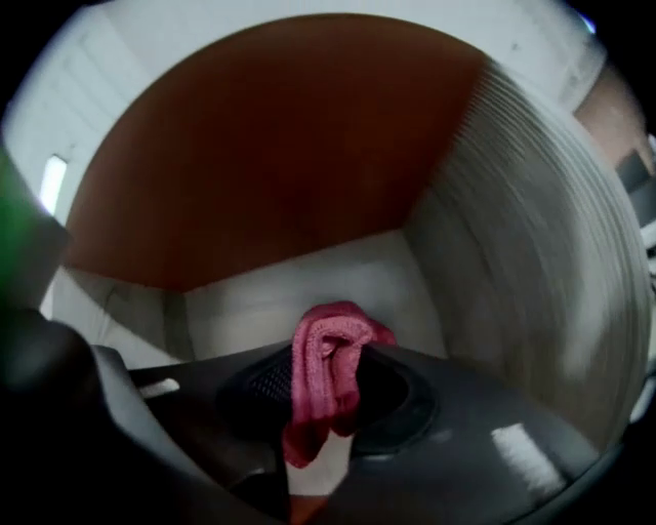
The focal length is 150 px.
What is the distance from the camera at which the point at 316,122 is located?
0.04m

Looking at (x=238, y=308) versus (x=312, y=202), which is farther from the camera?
(x=238, y=308)

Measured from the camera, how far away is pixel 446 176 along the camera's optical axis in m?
0.06

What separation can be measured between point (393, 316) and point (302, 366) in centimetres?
8.0

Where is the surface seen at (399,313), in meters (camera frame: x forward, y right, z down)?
(0.118, 0.058, 0.042)

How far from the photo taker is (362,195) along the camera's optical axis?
0.269ft

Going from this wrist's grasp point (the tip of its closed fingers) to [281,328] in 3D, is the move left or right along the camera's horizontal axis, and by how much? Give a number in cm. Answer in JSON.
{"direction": "left", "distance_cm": 3.3}

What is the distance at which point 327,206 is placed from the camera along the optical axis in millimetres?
84

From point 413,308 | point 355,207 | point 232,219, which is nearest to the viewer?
point 232,219

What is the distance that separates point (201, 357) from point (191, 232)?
0.14 m

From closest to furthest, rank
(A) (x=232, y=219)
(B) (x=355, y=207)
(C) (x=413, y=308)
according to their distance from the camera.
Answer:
1. (A) (x=232, y=219)
2. (B) (x=355, y=207)
3. (C) (x=413, y=308)

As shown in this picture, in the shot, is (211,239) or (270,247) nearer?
(211,239)

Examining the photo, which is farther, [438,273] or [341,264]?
[341,264]

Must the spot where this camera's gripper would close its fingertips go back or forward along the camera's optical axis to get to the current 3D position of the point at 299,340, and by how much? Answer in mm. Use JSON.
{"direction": "back", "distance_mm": 23}

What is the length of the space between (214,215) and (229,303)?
0.10 meters

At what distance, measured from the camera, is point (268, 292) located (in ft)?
0.44

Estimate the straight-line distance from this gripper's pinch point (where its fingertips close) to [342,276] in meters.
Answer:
0.05

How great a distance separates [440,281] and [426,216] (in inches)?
1.92

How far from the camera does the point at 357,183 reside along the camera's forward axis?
7.2cm

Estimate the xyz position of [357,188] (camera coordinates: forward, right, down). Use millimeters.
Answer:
(75, 15, -38)

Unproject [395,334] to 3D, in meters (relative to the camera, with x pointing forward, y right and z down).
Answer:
(0.114, 0.054, 0.059)

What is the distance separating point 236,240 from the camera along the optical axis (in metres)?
0.09

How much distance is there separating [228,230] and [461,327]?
16.4 centimetres

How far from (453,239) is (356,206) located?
63mm

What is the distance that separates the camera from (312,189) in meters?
0.07

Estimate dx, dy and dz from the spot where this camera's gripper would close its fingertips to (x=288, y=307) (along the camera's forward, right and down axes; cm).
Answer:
(2.2, -2.7, -1.5)

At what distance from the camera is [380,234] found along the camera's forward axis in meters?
0.14
